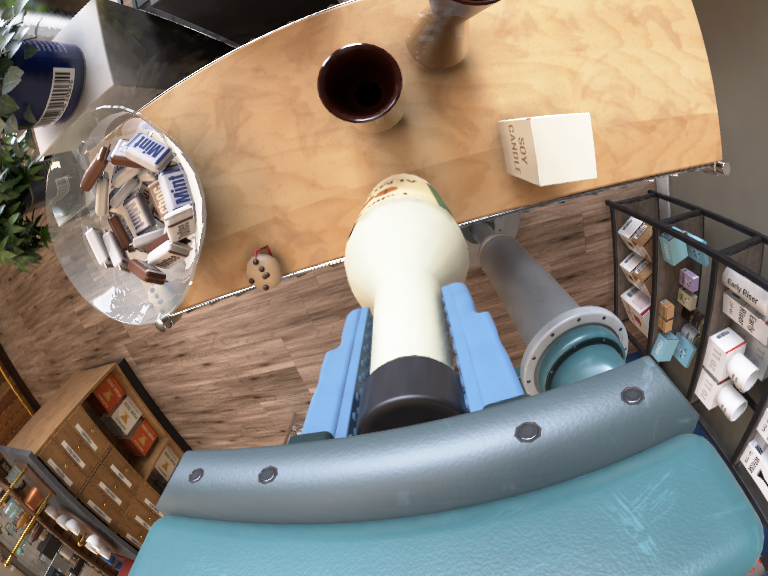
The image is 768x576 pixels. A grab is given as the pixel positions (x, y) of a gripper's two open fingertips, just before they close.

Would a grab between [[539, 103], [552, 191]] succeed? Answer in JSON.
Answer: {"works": true}

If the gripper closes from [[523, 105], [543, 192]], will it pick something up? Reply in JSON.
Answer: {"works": true}

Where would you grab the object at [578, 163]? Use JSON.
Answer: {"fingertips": [[543, 104], [560, 188]]}

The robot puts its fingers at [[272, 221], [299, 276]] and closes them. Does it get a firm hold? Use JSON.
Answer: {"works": false, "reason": "misses"}

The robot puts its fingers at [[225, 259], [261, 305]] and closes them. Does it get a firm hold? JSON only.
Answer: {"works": false, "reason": "misses"}

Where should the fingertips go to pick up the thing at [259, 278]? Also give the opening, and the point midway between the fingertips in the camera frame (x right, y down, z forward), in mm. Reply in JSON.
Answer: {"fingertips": [[245, 249], [286, 287]], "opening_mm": 70, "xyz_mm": [-146, -24, 417]}

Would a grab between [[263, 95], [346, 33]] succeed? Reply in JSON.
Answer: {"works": false, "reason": "slips"}

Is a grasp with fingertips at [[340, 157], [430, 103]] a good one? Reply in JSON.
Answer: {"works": false, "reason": "slips"}

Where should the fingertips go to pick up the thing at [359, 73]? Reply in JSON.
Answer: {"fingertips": [[320, 119], [408, 60]]}

